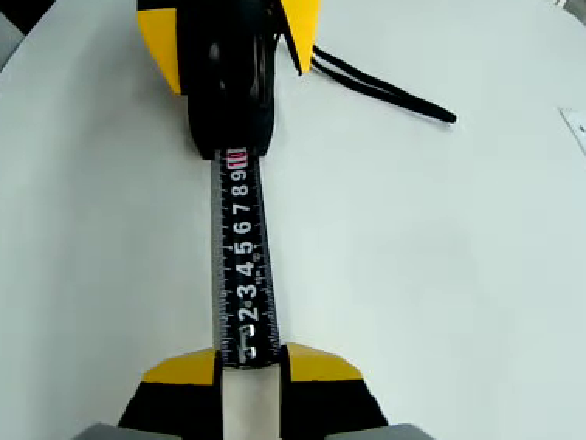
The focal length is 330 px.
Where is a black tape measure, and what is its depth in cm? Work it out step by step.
Pixel: (244, 281)
Endpoints: (215, 261), (269, 255)
Apparent size = √((269 - 215)² + (261 - 255)²) = 54 px
Real size ≈ 2.3 cm
Depth = focal length × real size / apparent size = 330 × 2.3 / 54 = 14.1 cm
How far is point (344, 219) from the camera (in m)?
0.163
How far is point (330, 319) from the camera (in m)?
0.137
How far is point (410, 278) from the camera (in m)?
0.146
